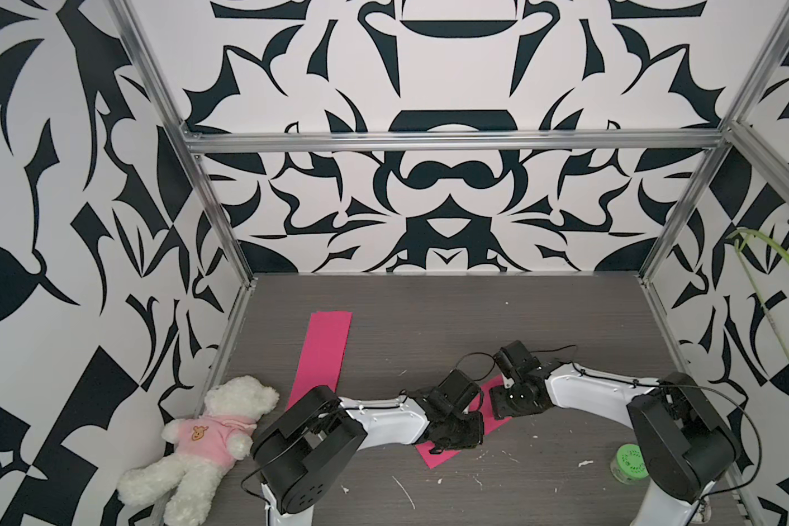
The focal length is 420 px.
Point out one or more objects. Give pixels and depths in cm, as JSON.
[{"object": "white teddy bear pink shirt", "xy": [206, 444], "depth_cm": 83.1}, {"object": "green hoop hanger", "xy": [736, 236], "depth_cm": 90.9}]
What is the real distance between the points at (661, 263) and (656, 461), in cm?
86.3
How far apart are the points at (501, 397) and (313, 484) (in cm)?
48.4
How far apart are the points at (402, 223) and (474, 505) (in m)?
0.712
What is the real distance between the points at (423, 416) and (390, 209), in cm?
63.0
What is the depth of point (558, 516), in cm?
83.0
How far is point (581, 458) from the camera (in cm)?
88.4
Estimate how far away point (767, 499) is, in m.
0.849
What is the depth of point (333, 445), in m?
0.487
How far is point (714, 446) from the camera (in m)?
0.500
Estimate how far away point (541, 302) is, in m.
1.194
